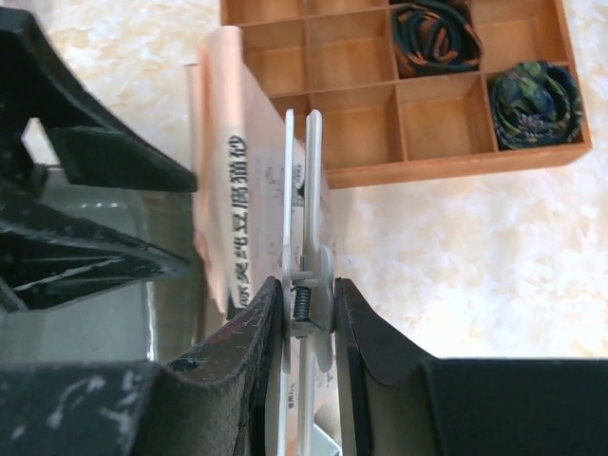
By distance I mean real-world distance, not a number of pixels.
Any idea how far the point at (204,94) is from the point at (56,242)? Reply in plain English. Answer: Measured in 3D, the distance from the point at (204,94) to the point at (56,242) is 10.3 cm.
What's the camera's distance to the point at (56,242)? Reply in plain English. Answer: Seen from the camera, the point at (56,242) lies at a depth of 18.0 cm.
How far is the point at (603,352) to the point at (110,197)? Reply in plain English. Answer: distance from the point at (603,352) to the point at (110,197) is roughly 52.9 cm
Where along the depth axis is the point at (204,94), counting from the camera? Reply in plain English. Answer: In camera coordinates, the point at (204,94) has a depth of 22.3 cm.
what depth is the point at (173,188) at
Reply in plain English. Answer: The depth of the point at (173,188) is 26.8 cm.
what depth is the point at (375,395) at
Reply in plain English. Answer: The point at (375,395) lies at roughly 6.5 cm from the camera.
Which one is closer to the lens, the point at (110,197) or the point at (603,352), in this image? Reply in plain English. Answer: Between the point at (603,352) and the point at (110,197), the nearer to the camera turns out to be the point at (603,352).
